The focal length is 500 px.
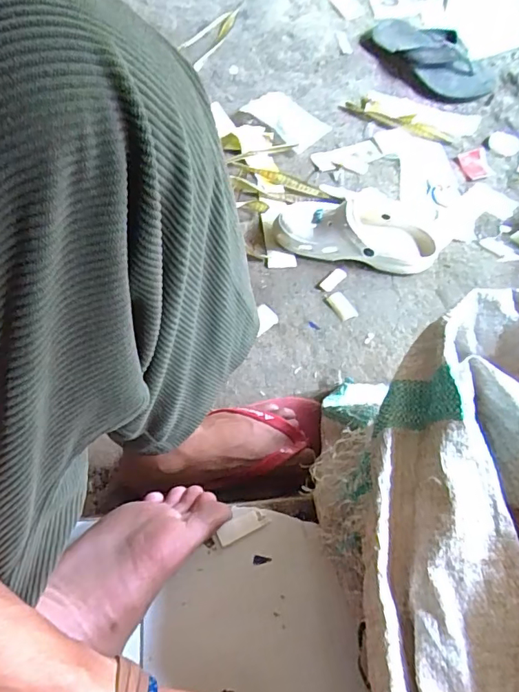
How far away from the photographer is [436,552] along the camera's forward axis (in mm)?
317

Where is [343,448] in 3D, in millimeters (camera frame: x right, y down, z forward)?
(80, 98, 472)

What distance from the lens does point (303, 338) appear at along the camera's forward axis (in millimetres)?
696

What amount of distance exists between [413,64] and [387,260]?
1.429ft

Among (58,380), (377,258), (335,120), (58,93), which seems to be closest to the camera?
(58,93)

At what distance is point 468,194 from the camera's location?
83.8cm

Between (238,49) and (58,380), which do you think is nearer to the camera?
(58,380)

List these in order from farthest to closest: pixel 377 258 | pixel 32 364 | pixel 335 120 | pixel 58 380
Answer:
pixel 335 120
pixel 377 258
pixel 58 380
pixel 32 364

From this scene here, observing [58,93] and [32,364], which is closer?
[58,93]

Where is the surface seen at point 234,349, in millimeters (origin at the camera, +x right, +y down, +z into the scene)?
(-22, 3, 445)

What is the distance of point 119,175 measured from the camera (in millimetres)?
182

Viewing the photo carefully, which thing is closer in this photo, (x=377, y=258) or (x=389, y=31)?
(x=377, y=258)

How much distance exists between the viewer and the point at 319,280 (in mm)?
737

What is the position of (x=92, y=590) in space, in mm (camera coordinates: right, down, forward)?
(-135, 198, 401)

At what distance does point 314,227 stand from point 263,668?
0.55m

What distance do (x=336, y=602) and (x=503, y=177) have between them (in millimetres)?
747

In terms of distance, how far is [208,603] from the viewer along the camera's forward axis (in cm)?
44.6

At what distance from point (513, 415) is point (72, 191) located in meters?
0.35

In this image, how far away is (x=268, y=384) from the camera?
66.4 centimetres

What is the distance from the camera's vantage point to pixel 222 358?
0.43 meters

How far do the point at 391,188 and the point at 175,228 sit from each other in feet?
2.26

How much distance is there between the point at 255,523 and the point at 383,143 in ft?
2.32

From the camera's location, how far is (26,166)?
6.39 inches
